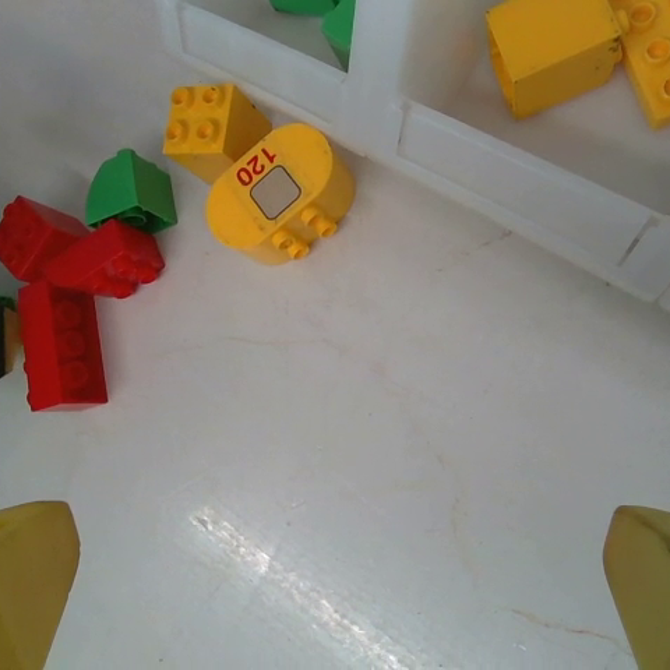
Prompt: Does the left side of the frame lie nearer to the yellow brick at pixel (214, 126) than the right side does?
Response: yes

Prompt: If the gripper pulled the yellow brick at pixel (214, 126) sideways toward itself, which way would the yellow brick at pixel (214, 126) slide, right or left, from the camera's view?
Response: right

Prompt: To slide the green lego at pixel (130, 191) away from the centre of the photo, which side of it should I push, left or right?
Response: right

